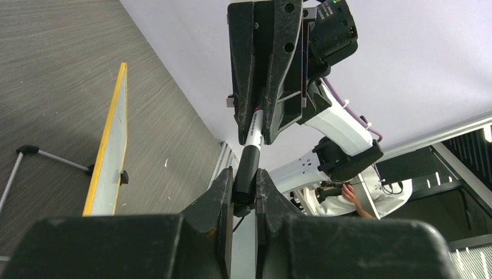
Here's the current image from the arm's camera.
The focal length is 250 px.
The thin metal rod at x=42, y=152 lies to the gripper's left.
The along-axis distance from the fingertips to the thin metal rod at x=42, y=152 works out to 14.7 cm.
